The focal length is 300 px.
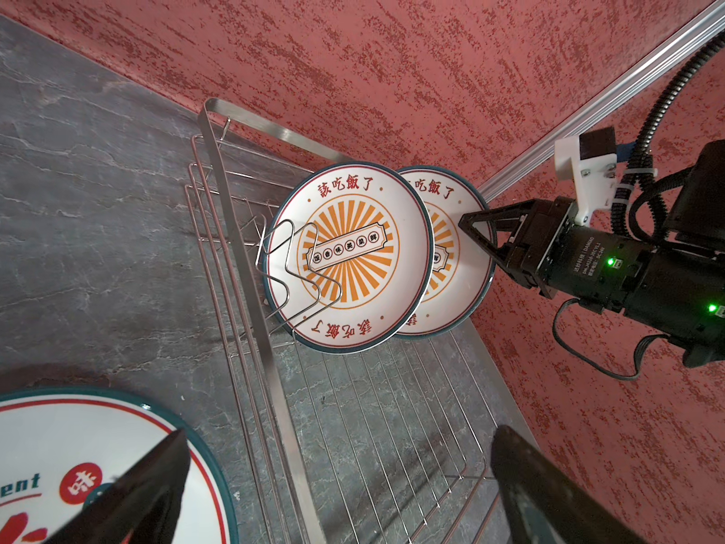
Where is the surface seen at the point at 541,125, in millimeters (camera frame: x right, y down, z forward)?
(377, -292, 678)

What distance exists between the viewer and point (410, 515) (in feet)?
1.091

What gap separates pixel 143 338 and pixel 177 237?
0.103 metres

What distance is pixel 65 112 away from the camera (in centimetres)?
26.9

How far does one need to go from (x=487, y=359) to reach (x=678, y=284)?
0.497 m

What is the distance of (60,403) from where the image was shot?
0.524 feet

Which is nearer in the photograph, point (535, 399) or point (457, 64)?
point (457, 64)

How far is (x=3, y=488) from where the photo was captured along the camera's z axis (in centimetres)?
14.1

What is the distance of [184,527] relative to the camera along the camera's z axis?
0.184 meters

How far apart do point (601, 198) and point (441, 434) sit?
1.081 feet

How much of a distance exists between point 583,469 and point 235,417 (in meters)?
0.670

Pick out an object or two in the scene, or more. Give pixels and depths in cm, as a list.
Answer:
- red-character plate (3, 470): 14.1 cm

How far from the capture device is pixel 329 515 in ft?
0.883

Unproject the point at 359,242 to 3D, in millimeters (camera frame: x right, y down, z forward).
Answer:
(-5, -28, 308)

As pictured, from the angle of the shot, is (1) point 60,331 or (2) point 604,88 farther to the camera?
(2) point 604,88

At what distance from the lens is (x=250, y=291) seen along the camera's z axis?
0.188 metres

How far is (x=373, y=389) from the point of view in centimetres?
38.6

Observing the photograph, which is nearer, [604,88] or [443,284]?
[443,284]
